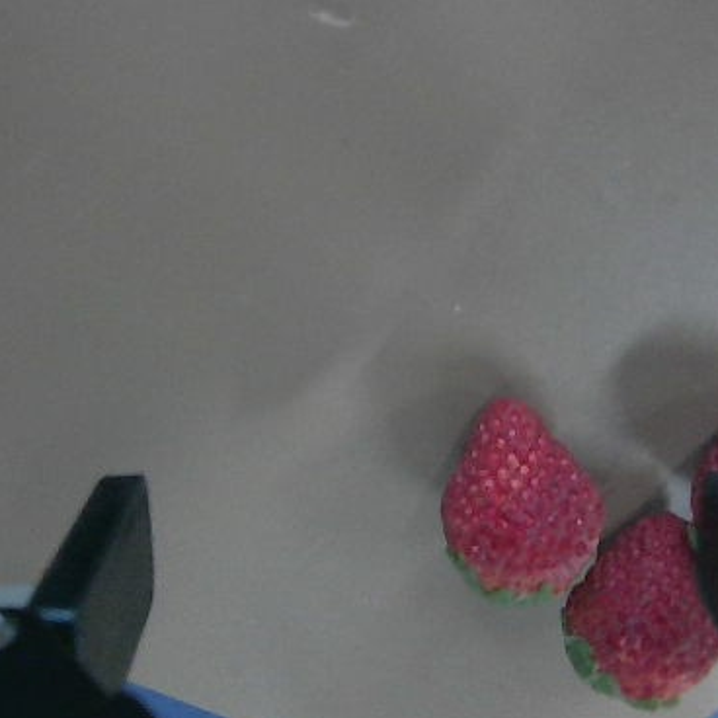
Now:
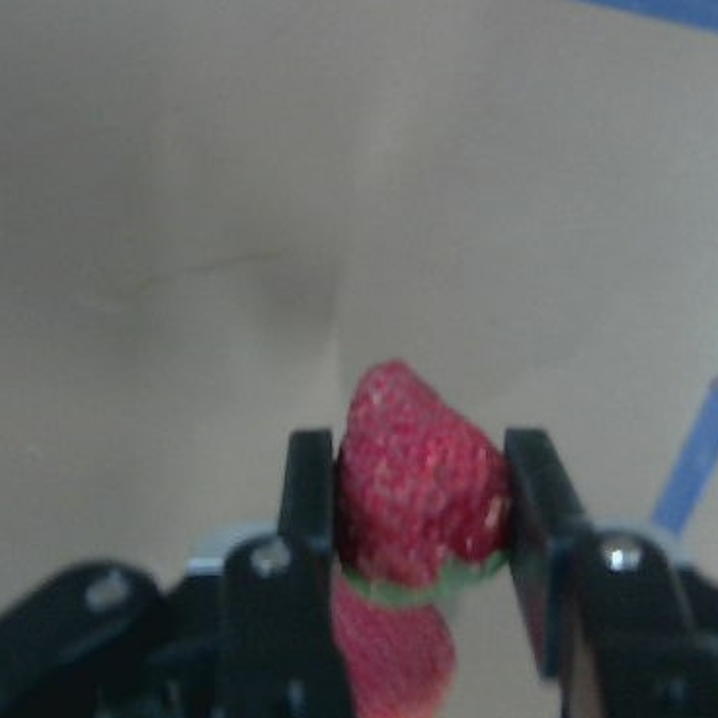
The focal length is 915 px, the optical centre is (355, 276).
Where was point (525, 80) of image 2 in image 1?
out of view
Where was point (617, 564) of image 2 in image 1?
on the gripper
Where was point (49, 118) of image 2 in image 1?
[703, 17]
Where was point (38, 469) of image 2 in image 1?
[458, 329]
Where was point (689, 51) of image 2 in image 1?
out of view
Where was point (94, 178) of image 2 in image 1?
[698, 87]
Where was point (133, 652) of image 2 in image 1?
on the gripper
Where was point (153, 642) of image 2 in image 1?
on the gripper
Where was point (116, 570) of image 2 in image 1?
on the gripper
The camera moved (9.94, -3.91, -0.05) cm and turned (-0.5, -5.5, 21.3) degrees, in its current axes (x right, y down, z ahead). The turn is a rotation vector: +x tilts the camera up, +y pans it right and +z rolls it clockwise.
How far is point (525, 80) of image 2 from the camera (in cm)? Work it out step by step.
In image 1: out of view, so can't triangulate
Estimated depth ≈ 15.2 cm
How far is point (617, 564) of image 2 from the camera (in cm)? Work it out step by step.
In image 1: it moves with the camera, so can't triangulate
Estimated depth ≈ 11.2 cm
